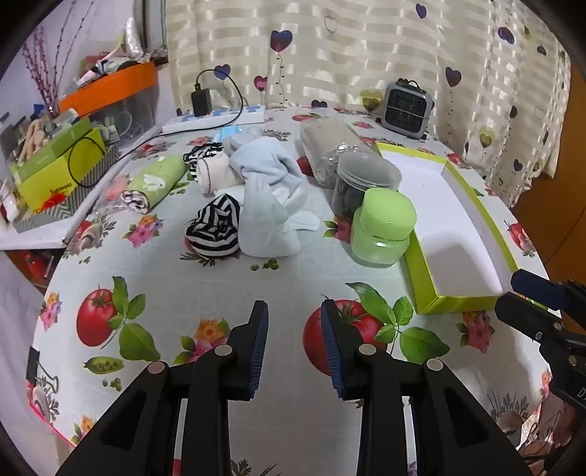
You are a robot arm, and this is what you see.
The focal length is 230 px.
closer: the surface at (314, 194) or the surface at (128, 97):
the surface at (314, 194)
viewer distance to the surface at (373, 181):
0.200 m
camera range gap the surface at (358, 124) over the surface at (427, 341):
0.330 m
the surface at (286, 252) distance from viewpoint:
0.208 m
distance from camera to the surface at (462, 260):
0.212 m
